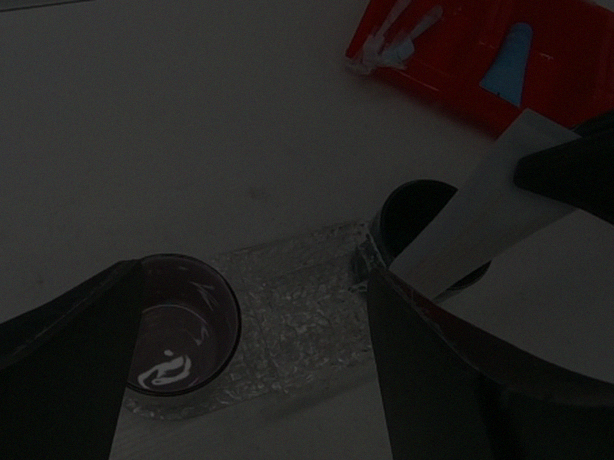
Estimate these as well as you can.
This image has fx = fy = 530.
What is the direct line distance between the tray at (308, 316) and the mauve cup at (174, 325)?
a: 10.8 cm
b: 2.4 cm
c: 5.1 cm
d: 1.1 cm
a
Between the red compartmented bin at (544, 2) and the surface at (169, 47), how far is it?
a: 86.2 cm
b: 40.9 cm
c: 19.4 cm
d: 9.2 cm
b
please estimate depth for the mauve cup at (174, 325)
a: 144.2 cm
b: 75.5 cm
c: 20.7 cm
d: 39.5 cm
d
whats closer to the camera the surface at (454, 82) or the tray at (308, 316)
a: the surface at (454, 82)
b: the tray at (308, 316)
b
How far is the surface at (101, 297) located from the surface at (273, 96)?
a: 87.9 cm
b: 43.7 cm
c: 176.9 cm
b
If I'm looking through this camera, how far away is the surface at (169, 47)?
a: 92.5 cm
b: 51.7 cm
b
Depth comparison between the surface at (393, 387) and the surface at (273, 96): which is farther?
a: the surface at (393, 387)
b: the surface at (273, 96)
b
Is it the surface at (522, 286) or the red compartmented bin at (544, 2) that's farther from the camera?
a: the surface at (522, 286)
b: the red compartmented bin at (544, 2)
b
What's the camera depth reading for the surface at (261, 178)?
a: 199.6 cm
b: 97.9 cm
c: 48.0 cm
c
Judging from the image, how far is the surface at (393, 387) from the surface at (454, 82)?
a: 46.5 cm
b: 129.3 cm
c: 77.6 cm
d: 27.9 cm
a
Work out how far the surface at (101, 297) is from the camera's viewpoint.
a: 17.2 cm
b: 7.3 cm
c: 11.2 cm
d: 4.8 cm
c
